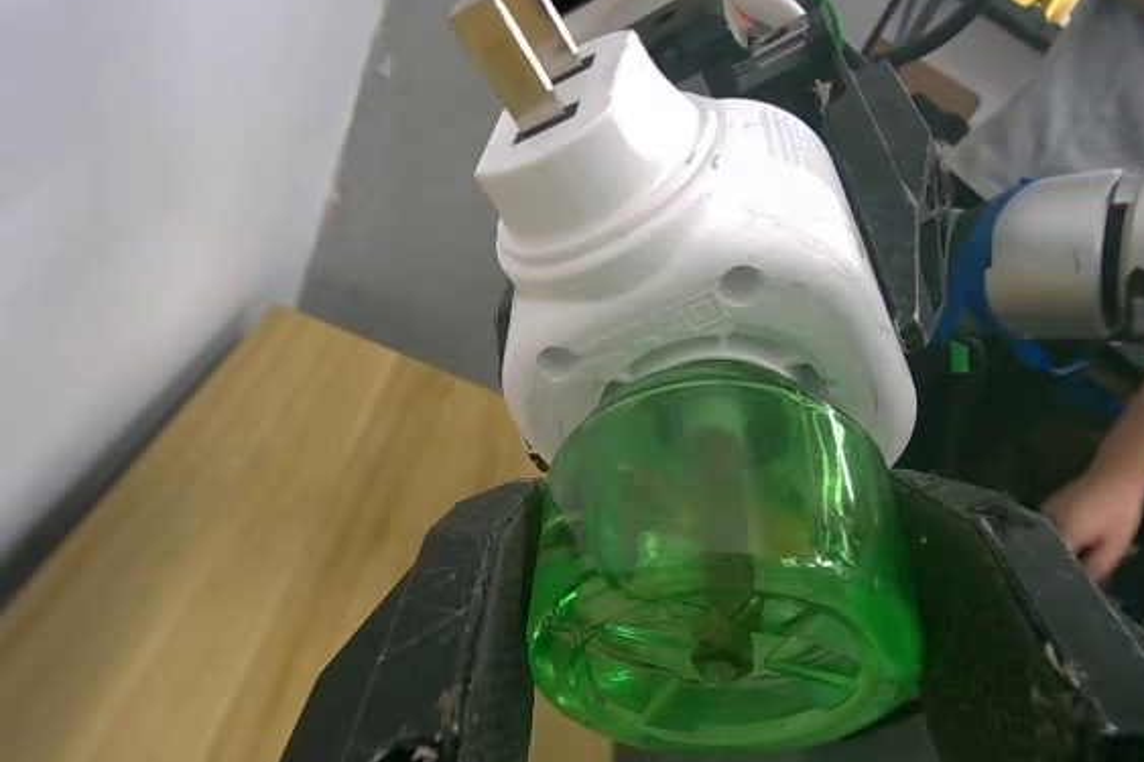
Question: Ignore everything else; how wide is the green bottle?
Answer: About 3.8 centimeters

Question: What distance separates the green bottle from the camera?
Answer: About 7.9 centimeters

